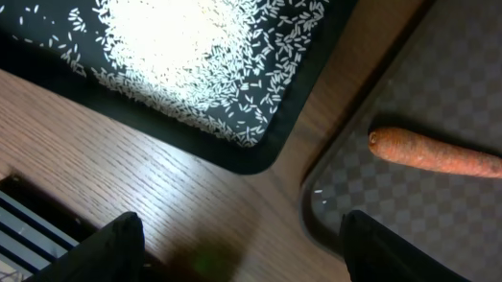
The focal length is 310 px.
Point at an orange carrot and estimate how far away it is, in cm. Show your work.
Position in the image: (406, 149)
Opposite edges: (439, 171), (446, 144)
Apparent size = sqrt((446 - 439)^2 + (171 - 144)^2) = 28 px
Physical size ≈ 2.2 cm
Depth = focal length * physical size / apparent size = 310 * 2.2 / 28 = 24.4 cm
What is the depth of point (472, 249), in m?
0.284
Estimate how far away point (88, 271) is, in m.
0.065
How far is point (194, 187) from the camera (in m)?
0.281
